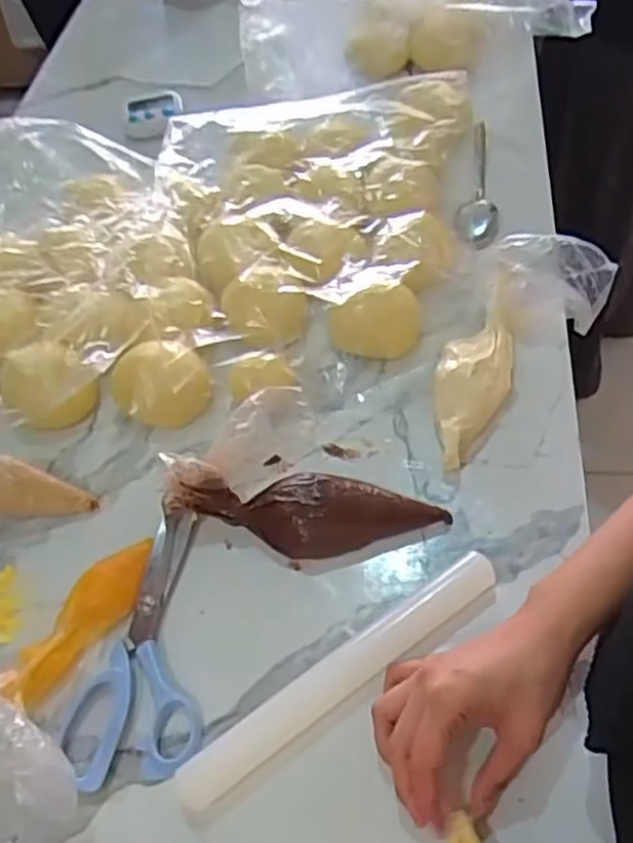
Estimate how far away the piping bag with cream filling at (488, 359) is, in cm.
56.8
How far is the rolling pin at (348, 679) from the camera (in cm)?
46.3
